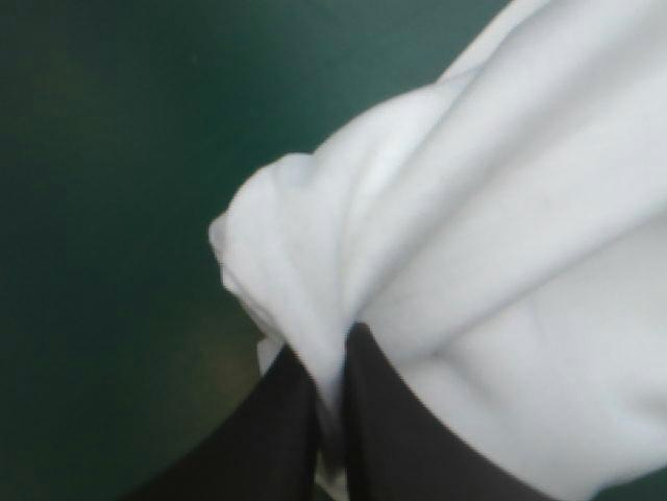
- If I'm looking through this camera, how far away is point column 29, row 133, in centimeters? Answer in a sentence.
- Point column 29, row 133 appears at a camera distance of 18.0 centimeters.
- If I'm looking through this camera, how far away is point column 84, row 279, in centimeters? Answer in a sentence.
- Point column 84, row 279 appears at a camera distance of 17.8 centimeters.
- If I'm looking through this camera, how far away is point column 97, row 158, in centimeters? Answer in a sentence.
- Point column 97, row 158 appears at a camera distance of 17.6 centimeters.
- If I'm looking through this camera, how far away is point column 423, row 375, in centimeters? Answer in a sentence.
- Point column 423, row 375 appears at a camera distance of 14.2 centimeters.
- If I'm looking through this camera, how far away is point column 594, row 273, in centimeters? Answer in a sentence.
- Point column 594, row 273 appears at a camera distance of 13.7 centimeters.
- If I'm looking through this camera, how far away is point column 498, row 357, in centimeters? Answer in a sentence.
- Point column 498, row 357 appears at a camera distance of 13.8 centimeters.
